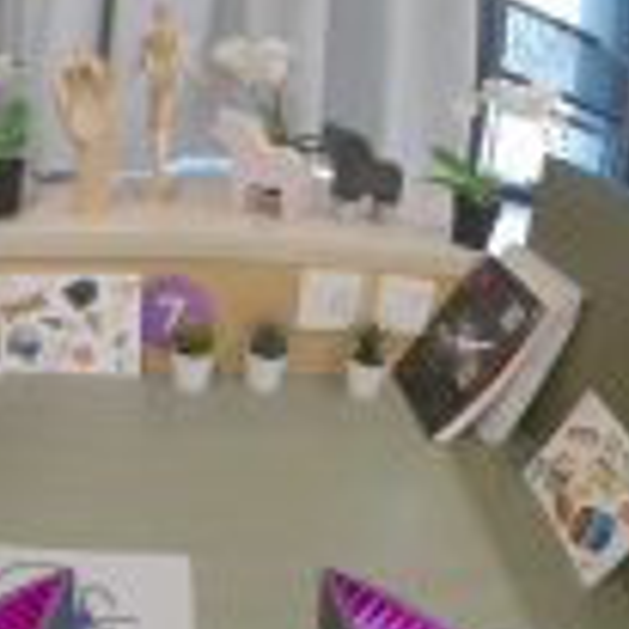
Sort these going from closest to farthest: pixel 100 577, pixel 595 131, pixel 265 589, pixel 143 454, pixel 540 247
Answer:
1. pixel 100 577
2. pixel 265 589
3. pixel 143 454
4. pixel 540 247
5. pixel 595 131

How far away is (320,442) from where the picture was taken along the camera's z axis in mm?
673

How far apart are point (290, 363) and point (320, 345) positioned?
0.177ft

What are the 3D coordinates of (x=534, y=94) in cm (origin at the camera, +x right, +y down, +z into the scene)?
(32.8, -31.2, 66.5)

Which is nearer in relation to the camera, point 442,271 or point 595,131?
point 442,271

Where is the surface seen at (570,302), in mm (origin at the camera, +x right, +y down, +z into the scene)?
(344, -24, 648)

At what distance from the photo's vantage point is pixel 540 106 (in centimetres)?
65.8

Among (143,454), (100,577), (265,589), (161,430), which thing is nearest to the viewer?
(100,577)

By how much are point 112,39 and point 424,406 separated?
826 millimetres

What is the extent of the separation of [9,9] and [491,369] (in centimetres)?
104.5

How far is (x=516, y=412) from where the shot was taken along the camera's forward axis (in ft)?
2.345

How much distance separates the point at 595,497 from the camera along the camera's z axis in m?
0.561

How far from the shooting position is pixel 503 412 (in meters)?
0.713

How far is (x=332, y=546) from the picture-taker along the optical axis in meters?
0.520

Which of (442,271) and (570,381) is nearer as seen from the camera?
(570,381)

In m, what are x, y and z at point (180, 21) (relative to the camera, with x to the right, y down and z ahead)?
(-0.225, -0.578, 0.906)

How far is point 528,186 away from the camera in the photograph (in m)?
1.380

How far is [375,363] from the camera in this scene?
78.1cm

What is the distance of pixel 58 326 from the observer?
2.255ft

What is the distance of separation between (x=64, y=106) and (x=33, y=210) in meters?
0.182

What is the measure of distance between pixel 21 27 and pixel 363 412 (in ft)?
3.038

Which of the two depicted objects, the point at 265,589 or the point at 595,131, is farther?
the point at 595,131

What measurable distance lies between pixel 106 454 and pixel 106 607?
0.215 meters
